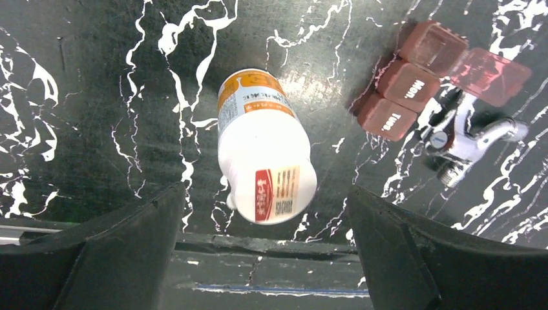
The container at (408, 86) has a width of 0.028 m.
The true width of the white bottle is 0.046 m.
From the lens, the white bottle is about 0.118 m away.
